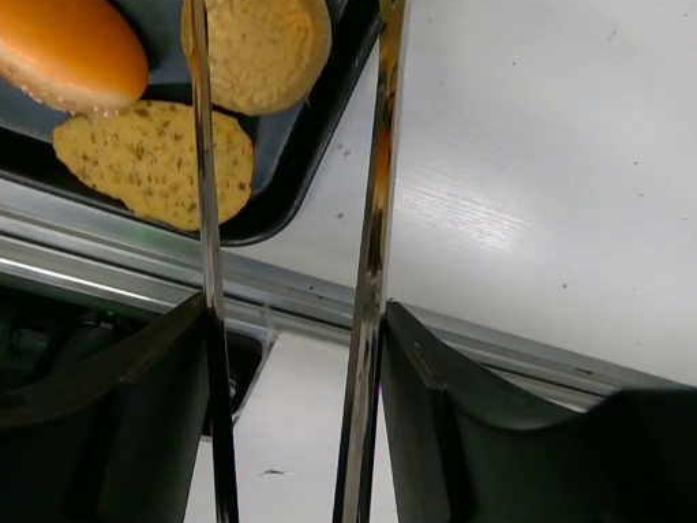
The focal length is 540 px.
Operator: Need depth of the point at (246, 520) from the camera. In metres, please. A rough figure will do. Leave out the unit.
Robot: 0.48
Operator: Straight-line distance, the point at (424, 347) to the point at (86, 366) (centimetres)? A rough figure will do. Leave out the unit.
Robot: 6
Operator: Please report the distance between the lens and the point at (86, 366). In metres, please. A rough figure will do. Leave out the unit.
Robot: 0.09
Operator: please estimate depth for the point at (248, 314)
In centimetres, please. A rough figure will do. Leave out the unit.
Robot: 34
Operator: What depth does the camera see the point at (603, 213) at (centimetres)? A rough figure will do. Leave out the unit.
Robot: 32
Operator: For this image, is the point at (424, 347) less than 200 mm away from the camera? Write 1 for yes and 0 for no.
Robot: 1
